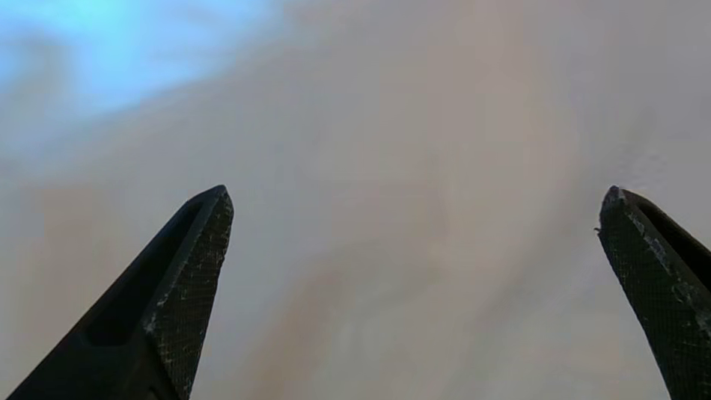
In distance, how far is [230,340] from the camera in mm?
313

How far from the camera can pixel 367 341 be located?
0.305 meters

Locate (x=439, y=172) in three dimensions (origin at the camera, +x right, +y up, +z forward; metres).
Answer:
(0.055, 0.018, 0.314)

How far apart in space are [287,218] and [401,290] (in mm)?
89

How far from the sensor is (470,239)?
0.304m

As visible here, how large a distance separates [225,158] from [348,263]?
0.112 m

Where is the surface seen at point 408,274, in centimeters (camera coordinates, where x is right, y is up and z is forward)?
(3.4, -4.8, 30.7)

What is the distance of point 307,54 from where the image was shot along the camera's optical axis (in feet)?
1.131

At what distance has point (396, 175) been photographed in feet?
1.041

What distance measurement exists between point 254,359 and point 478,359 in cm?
14.4

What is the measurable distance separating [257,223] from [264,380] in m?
0.102

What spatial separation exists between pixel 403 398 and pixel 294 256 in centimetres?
11.5

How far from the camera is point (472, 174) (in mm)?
311

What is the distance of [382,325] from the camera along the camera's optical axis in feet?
1.001

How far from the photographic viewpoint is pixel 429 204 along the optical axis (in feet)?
1.021

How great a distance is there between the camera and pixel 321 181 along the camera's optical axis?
323 mm

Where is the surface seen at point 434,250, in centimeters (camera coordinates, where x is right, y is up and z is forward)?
(5.1, -3.2, 30.7)

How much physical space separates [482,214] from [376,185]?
7.1 centimetres
